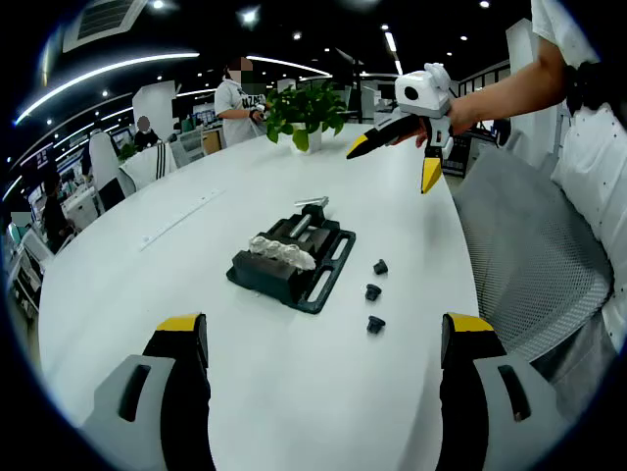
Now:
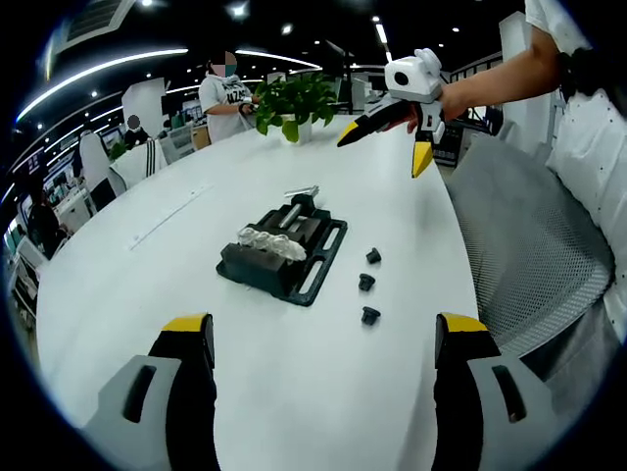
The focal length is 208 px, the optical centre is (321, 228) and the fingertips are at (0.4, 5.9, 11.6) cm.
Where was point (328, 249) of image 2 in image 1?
[337, 259]
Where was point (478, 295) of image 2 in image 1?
[481, 307]
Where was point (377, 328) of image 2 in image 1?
[382, 336]
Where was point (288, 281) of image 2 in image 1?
[297, 289]
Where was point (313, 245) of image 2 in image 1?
[322, 255]
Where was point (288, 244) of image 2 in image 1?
[298, 254]
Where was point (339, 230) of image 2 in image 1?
[347, 240]
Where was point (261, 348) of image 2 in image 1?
[267, 353]
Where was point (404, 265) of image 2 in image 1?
[410, 277]
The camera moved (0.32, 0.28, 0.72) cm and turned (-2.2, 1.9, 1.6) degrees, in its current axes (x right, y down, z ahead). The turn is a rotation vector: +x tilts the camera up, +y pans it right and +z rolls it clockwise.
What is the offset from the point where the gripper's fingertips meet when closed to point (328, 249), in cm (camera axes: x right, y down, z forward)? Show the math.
Match in image 1: (337, 259)
Lens distortion: small
With the camera's turn undone = (337, 259) rotated by (2.2, -1.9, -1.6) degrees = (331, 250)
Disparity in x = 331 − 328 = 3 px, too small to triangulate
Estimated depth ≈ 27.0 cm
Right of the camera = (x − centre x) × depth ÷ focal length = (328 − 321) × 27.0 ÷ 208 = 0.9 cm
Down from the camera = (y − centre y) × depth ÷ focal length = (249 − 228) × 27.0 ÷ 208 = 2.7 cm
From the fingertips = (right, down, depth) − fingertips = (0.9, 2.7, 27.0) − (0.4, 5.9, 11.6) = (0.5, -3.2, 15.4) cm
Between the fingers? no
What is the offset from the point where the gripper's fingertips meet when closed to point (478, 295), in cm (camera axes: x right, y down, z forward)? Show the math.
Match in image 1: (481, 307)
Lens distortion: too large to triangulate
Estimated depth ≈ 20.4 cm
Right of the camera ≈ 20.6 cm
Down from the camera ≈ 8.8 cm
From the fingertips = (right, down, depth) − fingertips = (20.6, 8.8, 20.4) − (0.4, 5.9, 11.6) = (20.2, 2.9, 8.8) cm
Between the fingers? no
